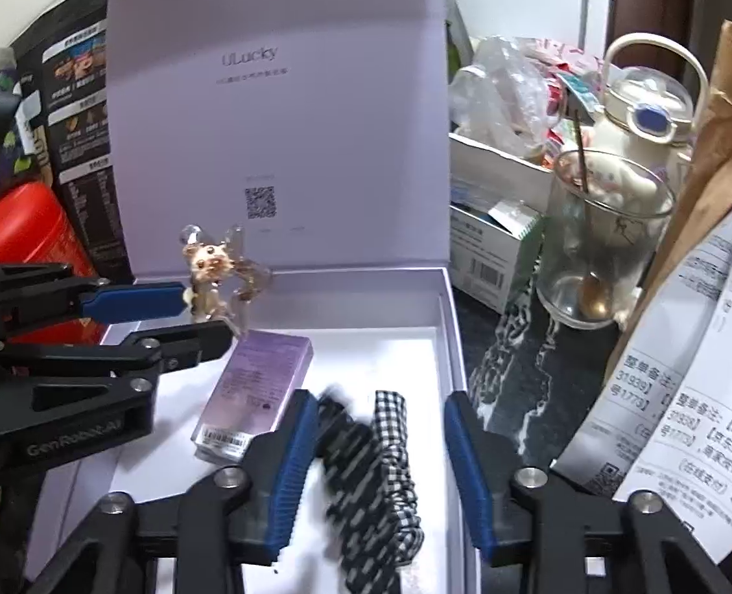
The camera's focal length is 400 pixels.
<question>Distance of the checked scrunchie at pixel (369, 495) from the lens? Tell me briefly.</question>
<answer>Estimated at 17.4cm.</answer>
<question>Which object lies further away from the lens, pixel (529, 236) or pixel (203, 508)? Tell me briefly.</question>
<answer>Pixel (529, 236), by depth.</answer>
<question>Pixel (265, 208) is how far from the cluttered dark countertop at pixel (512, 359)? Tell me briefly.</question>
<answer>Around 18.7cm, point to point.</answer>
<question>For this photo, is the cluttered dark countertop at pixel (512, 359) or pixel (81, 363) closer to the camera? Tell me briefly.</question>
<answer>Going with pixel (81, 363).</answer>
